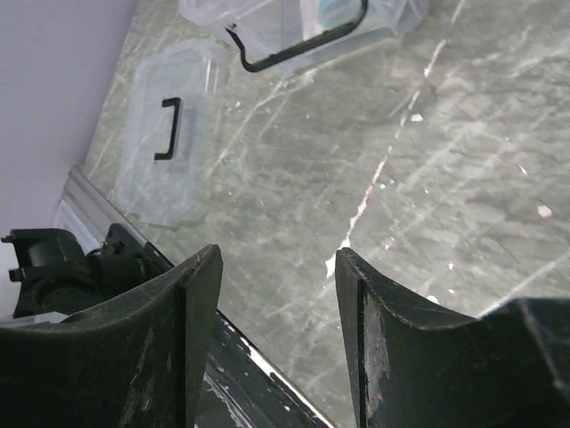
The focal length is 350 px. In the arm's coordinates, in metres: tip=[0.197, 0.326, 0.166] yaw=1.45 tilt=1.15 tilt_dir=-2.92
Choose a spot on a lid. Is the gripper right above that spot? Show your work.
Lid: pixel (175, 109)
Where the gripper would land: (405, 257)
Error right in the picture ≈ -0.267 m
Error up in the picture ≈ 0.182 m
Picture right, in the arm's axes = (cos(yaw), sin(yaw)) = (cos(1.45), sin(1.45)) = (0.121, 0.993)
Picture up, in the arm's axes = (-sin(yaw), cos(yaw)) = (-0.993, 0.121)
Move = error right × picture right + error up × picture up = -0.267 × (0.121, 0.993) + 0.182 × (-0.993, 0.121) = (-0.213, -0.243) m
Goal = tip + move = (0.197, 0.326) + (-0.213, -0.243) = (-0.016, 0.083) m
Distance to move = √((-0.213)² + (-0.243)²) = 0.323 m
Lined up (within 0.02 m)? 0.323 ≥ 0.02, so no
